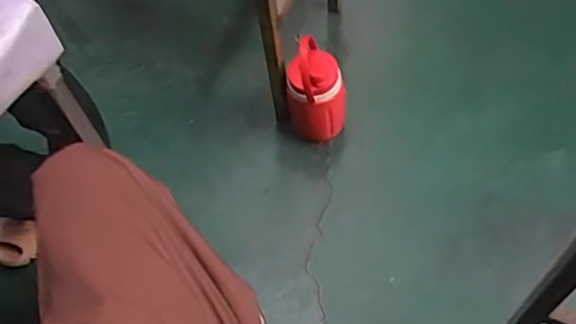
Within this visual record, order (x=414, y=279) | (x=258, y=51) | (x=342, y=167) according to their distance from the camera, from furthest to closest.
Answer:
1. (x=258, y=51)
2. (x=342, y=167)
3. (x=414, y=279)

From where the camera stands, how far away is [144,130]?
58.04 inches

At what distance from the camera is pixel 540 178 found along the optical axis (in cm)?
136.0

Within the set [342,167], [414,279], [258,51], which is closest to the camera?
[414,279]

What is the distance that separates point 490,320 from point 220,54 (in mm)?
909

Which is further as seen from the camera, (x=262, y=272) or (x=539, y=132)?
(x=539, y=132)

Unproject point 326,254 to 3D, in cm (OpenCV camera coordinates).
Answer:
(8.1, 19.6, 128.6)

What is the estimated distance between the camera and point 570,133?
141.6 centimetres

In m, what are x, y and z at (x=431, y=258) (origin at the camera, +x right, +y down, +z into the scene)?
(0.298, 0.202, 1.271)

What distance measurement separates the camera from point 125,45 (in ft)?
5.270

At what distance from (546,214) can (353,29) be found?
0.676 meters

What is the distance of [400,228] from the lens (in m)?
1.314

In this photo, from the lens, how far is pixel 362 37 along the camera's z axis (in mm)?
1613

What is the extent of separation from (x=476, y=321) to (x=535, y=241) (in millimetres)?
223

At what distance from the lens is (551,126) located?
4.719 ft

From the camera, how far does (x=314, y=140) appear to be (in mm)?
1389

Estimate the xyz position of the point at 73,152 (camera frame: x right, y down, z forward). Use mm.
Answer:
(-226, -11, 644)

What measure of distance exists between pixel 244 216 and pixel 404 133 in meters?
0.430

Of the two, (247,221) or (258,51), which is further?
(258,51)

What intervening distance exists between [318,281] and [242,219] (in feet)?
0.698

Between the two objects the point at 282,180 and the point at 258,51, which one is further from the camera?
the point at 258,51

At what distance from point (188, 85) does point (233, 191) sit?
0.343m

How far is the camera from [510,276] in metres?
1.225
